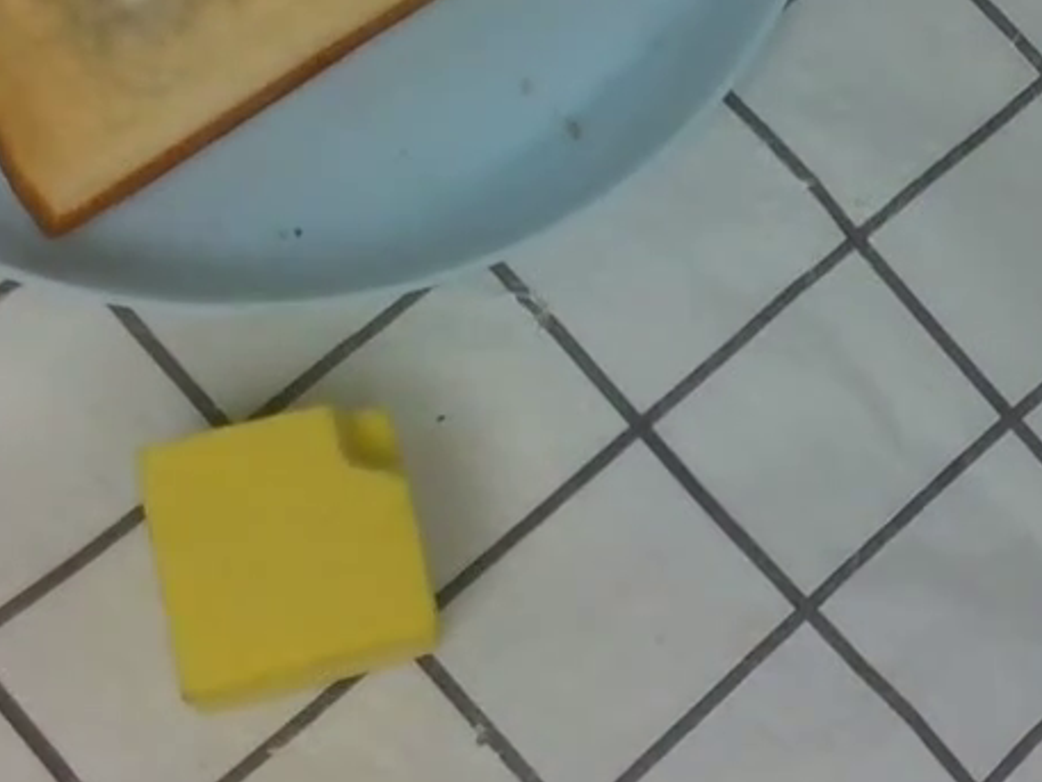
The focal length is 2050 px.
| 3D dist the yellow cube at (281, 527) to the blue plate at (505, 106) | 3 in |
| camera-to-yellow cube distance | 11 in |
